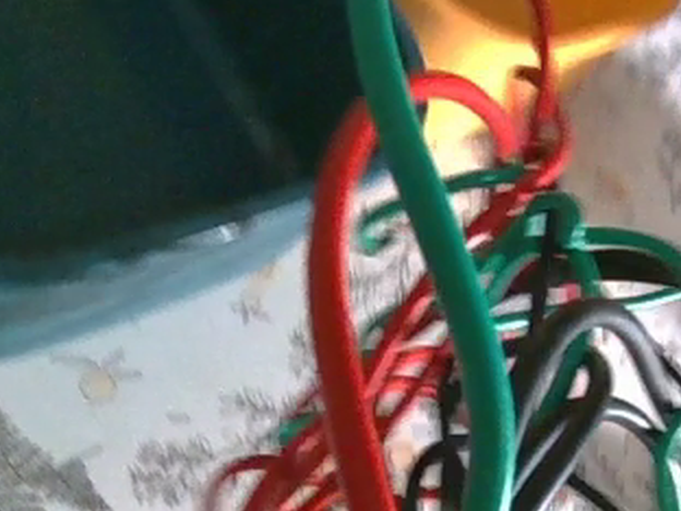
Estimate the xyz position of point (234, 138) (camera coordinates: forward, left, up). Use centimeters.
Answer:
(28.1, 3.3, 3.6)

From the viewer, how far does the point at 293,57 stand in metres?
0.27

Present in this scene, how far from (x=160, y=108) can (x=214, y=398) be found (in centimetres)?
9.5

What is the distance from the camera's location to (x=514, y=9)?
1.269 ft

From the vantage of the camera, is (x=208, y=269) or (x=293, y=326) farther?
(x=293, y=326)

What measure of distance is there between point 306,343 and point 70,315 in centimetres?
7.6

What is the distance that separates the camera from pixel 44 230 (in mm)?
237

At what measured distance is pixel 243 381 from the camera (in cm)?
24.0

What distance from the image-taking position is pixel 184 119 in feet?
0.91

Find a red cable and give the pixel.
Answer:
(361,472)

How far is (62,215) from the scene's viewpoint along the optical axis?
0.792ft

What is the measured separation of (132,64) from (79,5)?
2.4 centimetres

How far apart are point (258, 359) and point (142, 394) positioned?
0.04 meters

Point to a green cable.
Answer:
[470,387]

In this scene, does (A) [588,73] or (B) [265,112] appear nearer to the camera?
(B) [265,112]

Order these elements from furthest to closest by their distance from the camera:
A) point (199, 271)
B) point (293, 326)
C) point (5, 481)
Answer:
point (293, 326) → point (199, 271) → point (5, 481)

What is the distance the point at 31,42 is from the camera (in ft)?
0.88

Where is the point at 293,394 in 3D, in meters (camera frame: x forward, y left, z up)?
(0.245, 0.013, -0.040)

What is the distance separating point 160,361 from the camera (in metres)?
0.23
